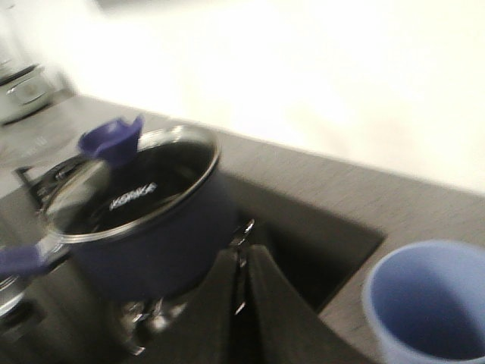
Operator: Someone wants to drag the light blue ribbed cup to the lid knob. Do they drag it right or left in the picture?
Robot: Left.
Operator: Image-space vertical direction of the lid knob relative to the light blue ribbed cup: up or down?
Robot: Up.
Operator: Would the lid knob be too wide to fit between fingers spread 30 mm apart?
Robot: Yes.
